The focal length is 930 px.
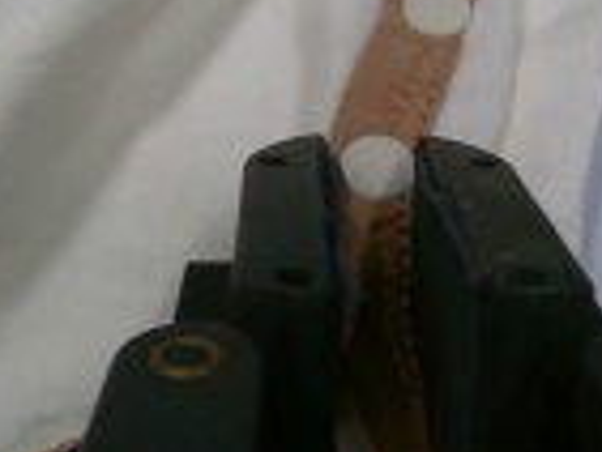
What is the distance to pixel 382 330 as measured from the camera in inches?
3.76

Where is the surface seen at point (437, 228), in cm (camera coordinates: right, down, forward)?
(1.3, 0.0, 8.8)

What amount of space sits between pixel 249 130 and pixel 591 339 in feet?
0.16

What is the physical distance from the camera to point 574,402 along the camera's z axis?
75mm

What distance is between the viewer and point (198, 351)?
7.3 cm

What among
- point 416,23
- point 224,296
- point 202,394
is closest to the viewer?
point 202,394

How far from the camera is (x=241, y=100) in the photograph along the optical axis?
112mm

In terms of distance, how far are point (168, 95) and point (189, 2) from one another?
14 millimetres

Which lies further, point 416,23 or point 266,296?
point 416,23

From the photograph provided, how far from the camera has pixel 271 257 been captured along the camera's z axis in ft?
0.26

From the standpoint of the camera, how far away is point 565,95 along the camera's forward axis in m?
0.13

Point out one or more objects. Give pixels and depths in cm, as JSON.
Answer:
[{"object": "tan binding strip", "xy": [403, 95], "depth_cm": 10.7}]

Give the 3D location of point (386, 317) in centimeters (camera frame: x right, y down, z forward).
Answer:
(0.9, 0.9, 9.6)

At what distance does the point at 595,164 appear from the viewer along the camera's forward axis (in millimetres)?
122

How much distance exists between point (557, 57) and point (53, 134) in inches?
2.73

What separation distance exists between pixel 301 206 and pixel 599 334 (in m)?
0.03

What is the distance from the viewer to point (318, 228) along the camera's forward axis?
0.276 feet

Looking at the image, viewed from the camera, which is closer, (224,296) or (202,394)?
(202,394)
